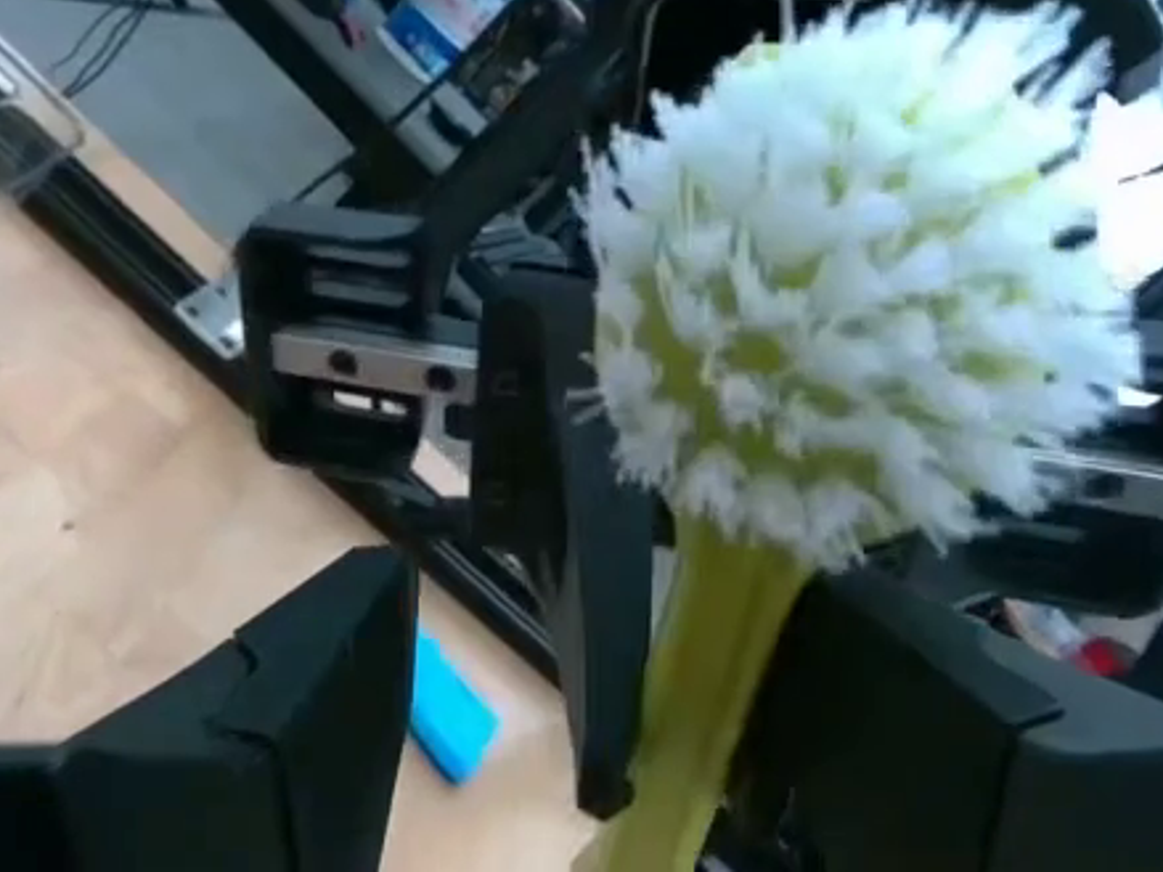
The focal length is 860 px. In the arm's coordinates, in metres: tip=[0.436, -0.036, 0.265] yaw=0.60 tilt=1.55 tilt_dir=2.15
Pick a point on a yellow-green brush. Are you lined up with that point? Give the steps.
Yellow-green brush: pixel (862, 343)
Where the gripper would land, going straight down: (561, 558)
Gap right in the picture ≈ -0.017 m, ignoring height (the point only appears right of the landing spot because of the viewpoint)
Gap up in the picture ≈ -0.039 m, ignoring height (the point only appears above the landing spot because of the viewpoint)
Picture right, in the arm's axes = (cos(yaw), sin(yaw)) = (cos(0.60), sin(0.60)) = (0.825, 0.565)
Picture up, in the arm's axes = (-sin(yaw), cos(yaw)) = (-0.565, 0.825)
Move = gap right × picture right + gap up × picture up = -0.017 × (0.825, 0.565) + (-0.039) × (-0.565, 0.825) = (0.008, -0.042) m
New position = tip + move = (0.436, -0.036) + (0.008, -0.042) = (0.444, -0.078) m
Length of the move = √(0.008² + (-0.042)²) = 0.043 m
Lined up (within 0.02 m)? 0.043 ≥ 0.02, so no
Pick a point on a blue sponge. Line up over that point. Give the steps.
Blue sponge: pixel (456, 724)
Where the gripper would land, going straight down: (561, 558)
Gap right in the picture ≈ 0.193 m, ignoring height (the point only appears left of the landing spot because of the viewpoint)
Gap up in the picture ≈ 0.304 m, ignoring height (the point only appears below the landing spot because of the viewpoint)
Picture right, in the arm's axes = (cos(yaw), sin(yaw)) = (cos(0.60), sin(0.60)) = (0.825, 0.565)
Picture up, in the arm's axes = (-sin(yaw), cos(yaw)) = (-0.565, 0.825)
Move = gap right × picture right + gap up × picture up = 0.193 × (0.825, 0.565) + 0.304 × (-0.565, 0.825) = (-0.013, 0.360) m
New position = tip + move = (0.436, -0.036) + (-0.013, 0.360) = (0.423, 0.324) m
Length of the move = √((-0.013)² + 0.360²) = 0.360 m
Lined up already (within 0.02 m)? 0.360 ≥ 0.02, so no
